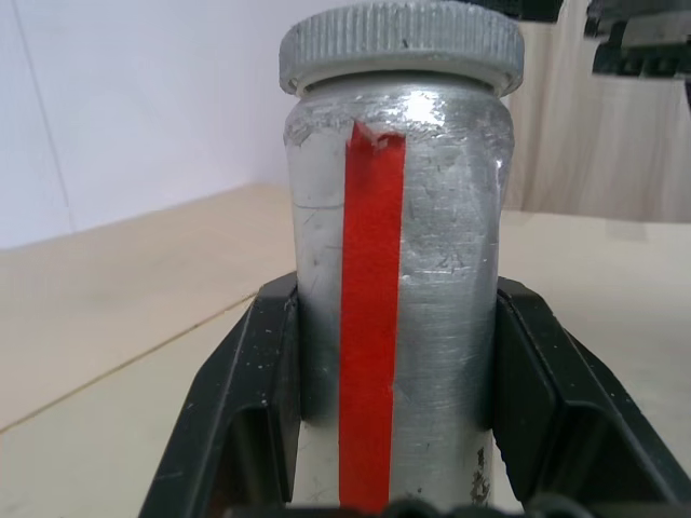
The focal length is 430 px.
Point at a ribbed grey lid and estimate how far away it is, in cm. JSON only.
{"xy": [457, 38], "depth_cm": 6.4}
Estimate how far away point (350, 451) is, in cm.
7.4
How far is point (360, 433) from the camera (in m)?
0.07
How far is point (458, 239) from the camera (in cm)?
6.9
